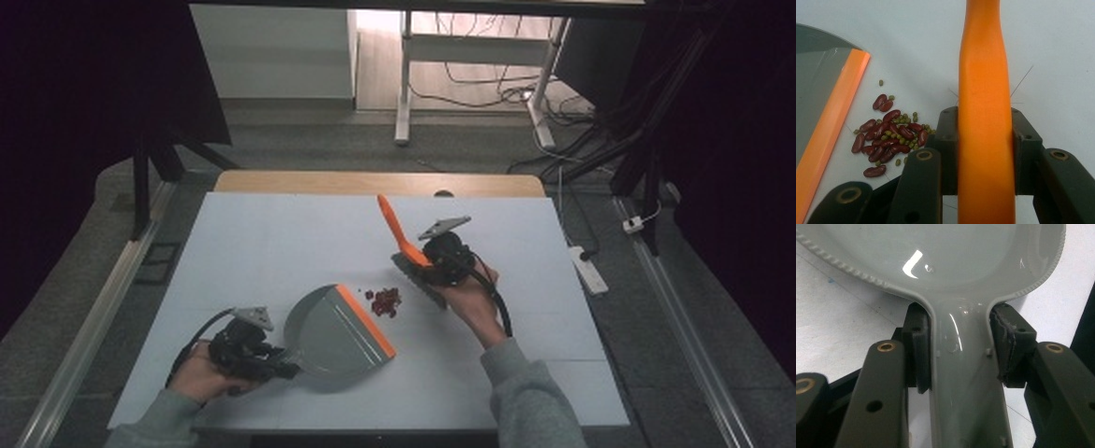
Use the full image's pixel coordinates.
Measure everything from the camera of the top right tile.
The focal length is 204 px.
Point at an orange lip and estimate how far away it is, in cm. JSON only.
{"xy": [823, 135], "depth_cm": 16.4}
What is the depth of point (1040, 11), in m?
0.233
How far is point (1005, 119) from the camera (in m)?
0.086
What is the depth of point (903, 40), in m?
0.211
